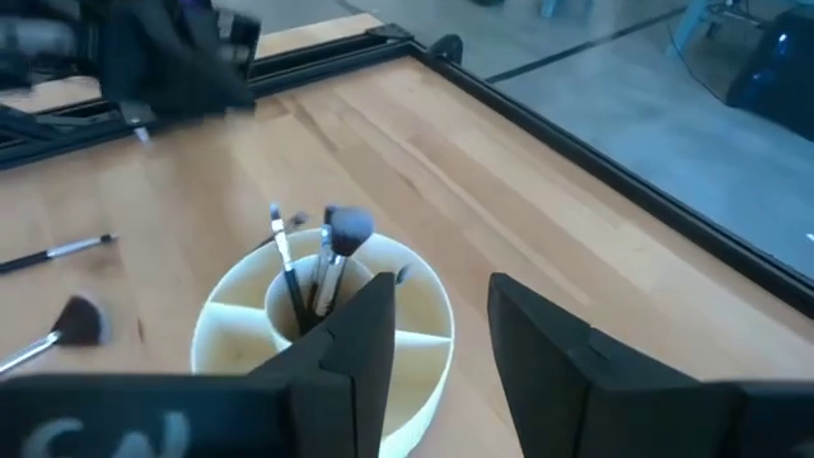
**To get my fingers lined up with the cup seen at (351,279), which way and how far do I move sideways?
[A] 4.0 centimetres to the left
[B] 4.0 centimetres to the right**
A

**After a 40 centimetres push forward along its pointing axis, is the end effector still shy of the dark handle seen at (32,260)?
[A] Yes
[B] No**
B

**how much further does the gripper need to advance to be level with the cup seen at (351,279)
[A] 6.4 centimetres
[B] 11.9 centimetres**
B

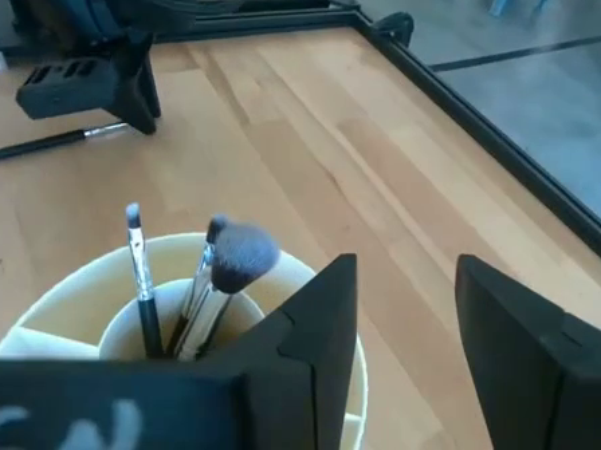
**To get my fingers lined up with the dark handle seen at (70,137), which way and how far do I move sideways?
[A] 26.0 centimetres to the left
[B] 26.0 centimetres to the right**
A

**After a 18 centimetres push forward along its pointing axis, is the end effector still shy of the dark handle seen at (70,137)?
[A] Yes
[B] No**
A

